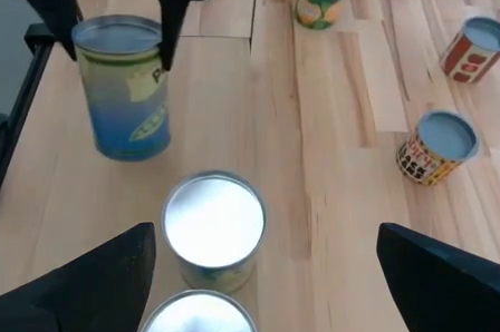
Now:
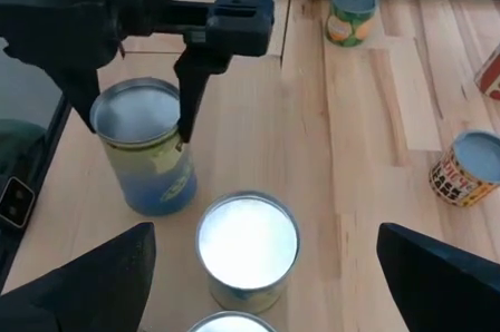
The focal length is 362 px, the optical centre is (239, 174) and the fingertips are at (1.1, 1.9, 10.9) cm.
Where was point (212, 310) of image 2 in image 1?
[180, 288]
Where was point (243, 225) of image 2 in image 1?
[211, 203]
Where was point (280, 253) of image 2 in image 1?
[247, 231]
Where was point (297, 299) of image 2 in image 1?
[266, 278]
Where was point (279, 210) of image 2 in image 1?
[247, 189]
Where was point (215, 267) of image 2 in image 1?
[181, 247]
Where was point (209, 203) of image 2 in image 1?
[177, 179]
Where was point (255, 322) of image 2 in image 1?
[225, 301]
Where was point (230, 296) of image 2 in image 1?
[198, 276]
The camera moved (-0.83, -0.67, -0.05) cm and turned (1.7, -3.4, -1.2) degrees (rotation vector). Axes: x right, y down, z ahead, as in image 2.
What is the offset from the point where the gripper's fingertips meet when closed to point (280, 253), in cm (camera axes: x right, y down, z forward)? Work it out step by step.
Match in image 1: (247, 231)
Lens distortion: small
Without the rotation = (247, 231) rotated by (-1.7, 3.4, 1.2) degrees = (267, 243)
Shift in x = 267 - 280 = -13 px
Pixels from centre = 267 - 239 = 28 px
Depth = (focal length * move right - pixels from centre * move ahead) / shift = (362 * (-0.83) - 28 * (-0.05)) / (-13) = (-300.46 - (-1.4)) / (-13) = -299.06 / (-13) = 23.0 cm
Right of the camera = (x - centre x) * depth / focal length = (280 - 239) * 23.0 / 362 = 2.6 cm
Down from the camera = (y - centre y) * depth / focal length = (253 - 174) * 23.0 / 362 = 5.0 cm
From the fingertips = (right, down, depth) - fingertips = (2.6, 5.0, 23.0) - (1.1, 1.9, 10.9) = (1.5, 3.1, 12.1) cm
Between the fingers? no
